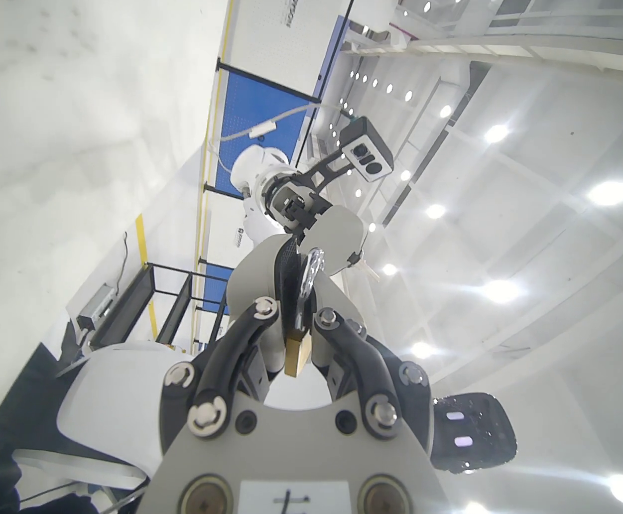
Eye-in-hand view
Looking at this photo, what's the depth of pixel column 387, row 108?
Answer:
239.2 in.
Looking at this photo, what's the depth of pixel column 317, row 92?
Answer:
98.2 in.
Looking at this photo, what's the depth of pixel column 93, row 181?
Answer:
9.1 in.
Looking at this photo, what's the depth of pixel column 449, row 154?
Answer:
179.0 in.
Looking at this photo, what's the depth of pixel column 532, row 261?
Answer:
135.5 in.
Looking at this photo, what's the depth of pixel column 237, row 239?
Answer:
147.7 in.
